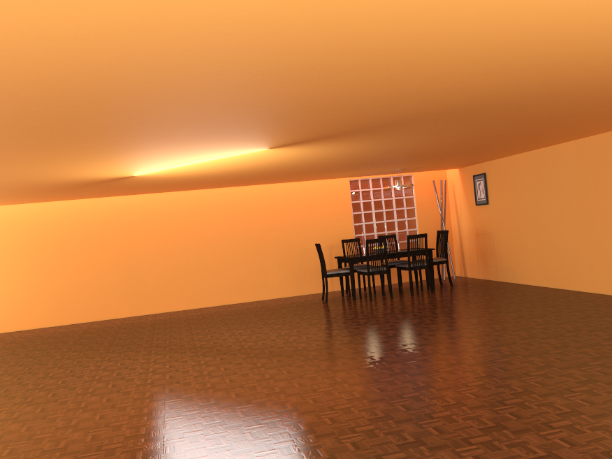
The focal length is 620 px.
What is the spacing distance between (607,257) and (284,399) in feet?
14.3

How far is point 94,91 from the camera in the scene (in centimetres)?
268

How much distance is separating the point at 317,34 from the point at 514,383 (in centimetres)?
248

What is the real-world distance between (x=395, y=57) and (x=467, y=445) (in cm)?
173

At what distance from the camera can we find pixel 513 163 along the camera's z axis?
8.14 metres

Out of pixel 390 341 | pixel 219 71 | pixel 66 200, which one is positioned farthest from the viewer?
pixel 66 200

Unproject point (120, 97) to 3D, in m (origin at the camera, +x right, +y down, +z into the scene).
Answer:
(-0.84, -0.60, 2.84)

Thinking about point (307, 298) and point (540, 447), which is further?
point (307, 298)

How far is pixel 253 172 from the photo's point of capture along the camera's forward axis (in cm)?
708

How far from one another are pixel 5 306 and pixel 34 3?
792cm

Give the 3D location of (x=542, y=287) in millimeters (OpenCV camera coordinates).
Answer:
(2957, 725, 7668)

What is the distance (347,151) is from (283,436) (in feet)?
10.9

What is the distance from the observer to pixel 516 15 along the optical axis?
2.17m

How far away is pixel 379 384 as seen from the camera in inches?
155

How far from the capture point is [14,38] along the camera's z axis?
1943mm

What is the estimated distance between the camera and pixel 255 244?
30.8ft

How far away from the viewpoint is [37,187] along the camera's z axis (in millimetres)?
6408

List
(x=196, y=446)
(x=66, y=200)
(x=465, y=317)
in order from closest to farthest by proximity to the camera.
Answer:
(x=196, y=446) → (x=465, y=317) → (x=66, y=200)

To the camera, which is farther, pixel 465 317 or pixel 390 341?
pixel 465 317

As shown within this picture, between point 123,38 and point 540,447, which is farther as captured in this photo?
point 540,447

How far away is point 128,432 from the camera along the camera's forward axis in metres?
3.49

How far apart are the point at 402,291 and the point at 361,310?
5.24 feet

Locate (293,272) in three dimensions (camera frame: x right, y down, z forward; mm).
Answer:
(-186, 654, 9507)
